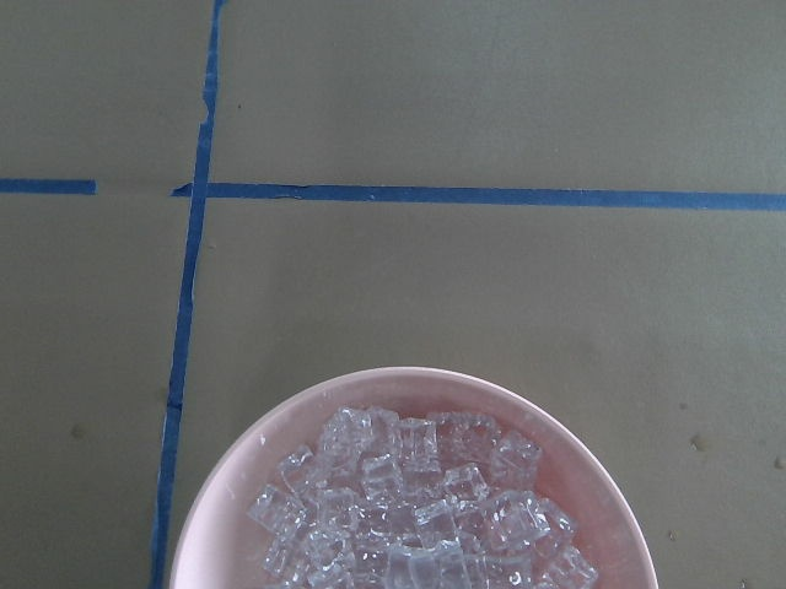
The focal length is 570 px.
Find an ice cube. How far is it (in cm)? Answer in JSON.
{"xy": [517, 454], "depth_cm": 28.4}
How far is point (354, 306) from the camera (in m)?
0.352
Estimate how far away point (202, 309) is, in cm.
36.1
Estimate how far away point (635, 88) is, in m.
0.354
